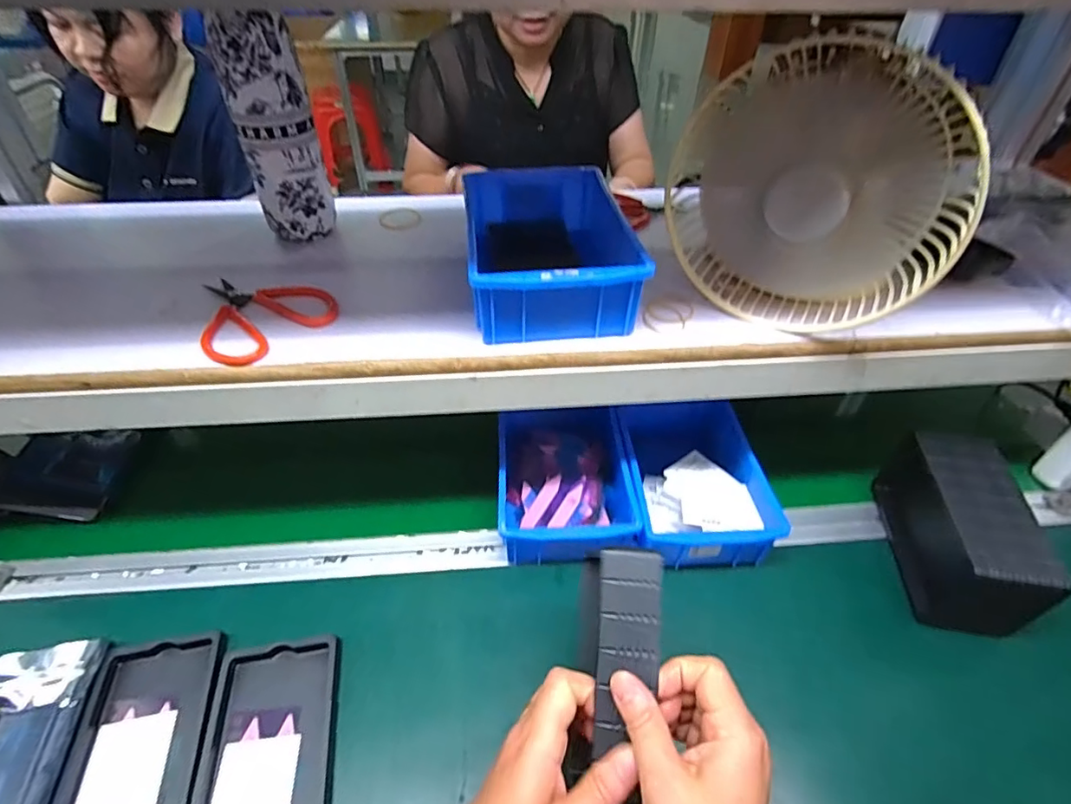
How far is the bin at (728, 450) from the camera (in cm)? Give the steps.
Edge pixels: (643, 525), (790, 525)
True size ≈ 16.0 cm
Size in pixels = 790 − 643 = 147 px
Focal length ≈ 540 px
Depth = focal length × true size / size in pixels = 540 × 16.0 / 147 = 58.8 cm
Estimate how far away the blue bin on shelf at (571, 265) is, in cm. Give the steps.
Edge pixels: (467, 264), (655, 265)
True size ≈ 16.1 cm
Size in pixels = √((655 − 467)² + (265 − 264)²) = 188 px
Depth = focal length × true size / size in pixels = 540 × 16.1 / 188 = 46.2 cm
